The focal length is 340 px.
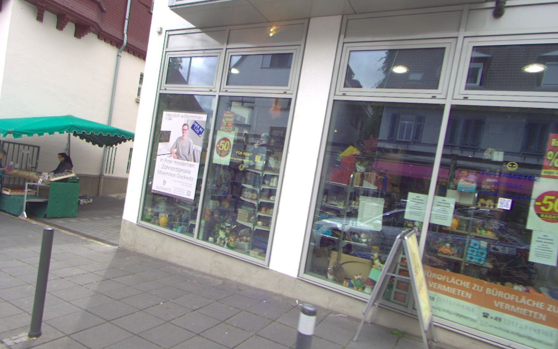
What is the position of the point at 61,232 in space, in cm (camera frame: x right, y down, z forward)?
(-466, 118, 710)

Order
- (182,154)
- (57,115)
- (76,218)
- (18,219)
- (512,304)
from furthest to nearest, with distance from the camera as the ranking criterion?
(57,115) → (76,218) → (18,219) → (512,304) → (182,154)

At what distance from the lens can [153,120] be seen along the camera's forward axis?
19.9 ft

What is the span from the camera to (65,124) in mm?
8248

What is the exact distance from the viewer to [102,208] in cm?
1042

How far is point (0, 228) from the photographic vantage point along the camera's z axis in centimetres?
680

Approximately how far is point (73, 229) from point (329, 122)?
6322mm

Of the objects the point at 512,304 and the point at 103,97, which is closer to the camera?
the point at 512,304

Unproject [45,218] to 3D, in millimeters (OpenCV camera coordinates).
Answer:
(-5867, 1051, 8313)

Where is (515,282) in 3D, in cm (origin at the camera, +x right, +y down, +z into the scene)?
(450, 199, 674)

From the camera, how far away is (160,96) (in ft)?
19.9

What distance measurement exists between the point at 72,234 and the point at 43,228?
797 mm

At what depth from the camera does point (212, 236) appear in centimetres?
954

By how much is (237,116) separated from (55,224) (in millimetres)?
18214

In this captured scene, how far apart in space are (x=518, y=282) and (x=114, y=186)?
482 inches

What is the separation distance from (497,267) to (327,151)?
470 centimetres

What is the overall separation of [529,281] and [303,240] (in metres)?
5.03

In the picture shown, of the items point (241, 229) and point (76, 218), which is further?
point (241, 229)

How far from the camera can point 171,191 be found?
5753mm

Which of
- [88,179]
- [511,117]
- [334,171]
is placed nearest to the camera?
[511,117]

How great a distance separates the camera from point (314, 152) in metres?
4.62

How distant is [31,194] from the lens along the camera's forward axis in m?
8.55
